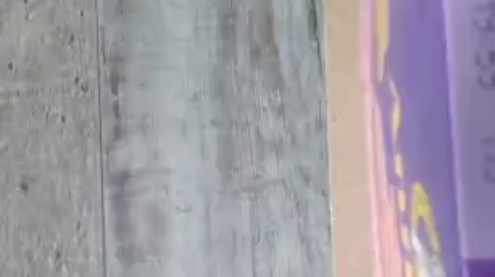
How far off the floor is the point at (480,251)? 27.3 cm
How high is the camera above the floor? 40.2 cm
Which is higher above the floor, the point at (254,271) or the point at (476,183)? the point at (476,183)
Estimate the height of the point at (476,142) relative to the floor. 27.3 cm
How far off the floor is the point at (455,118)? 27.3 cm
